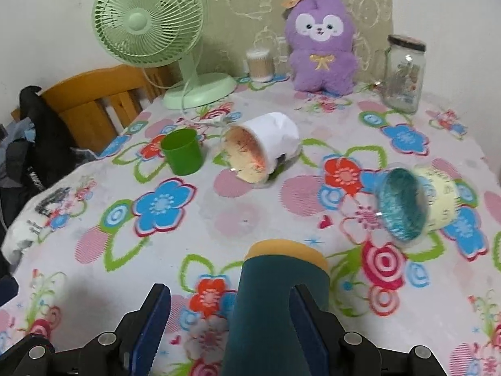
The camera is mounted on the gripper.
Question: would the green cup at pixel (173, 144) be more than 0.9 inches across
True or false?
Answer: true

